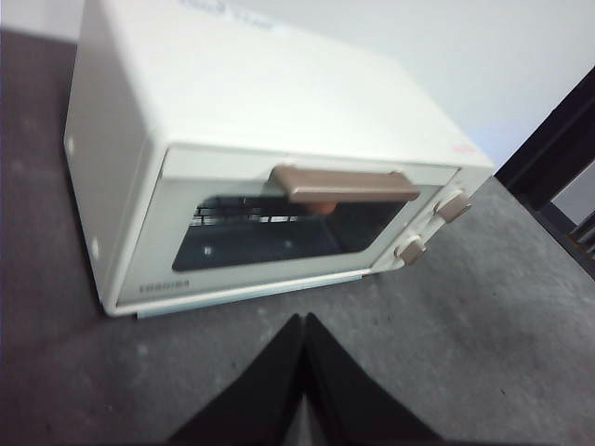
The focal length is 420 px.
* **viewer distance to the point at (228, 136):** 25.6 cm
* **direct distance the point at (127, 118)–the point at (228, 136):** 6.6 cm
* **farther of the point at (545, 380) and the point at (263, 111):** the point at (545, 380)
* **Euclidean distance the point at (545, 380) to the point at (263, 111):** 54.4 cm
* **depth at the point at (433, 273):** 64.0 cm
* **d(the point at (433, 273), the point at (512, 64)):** 77.4 cm
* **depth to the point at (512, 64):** 111.9 cm
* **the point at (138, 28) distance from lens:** 29.8 cm
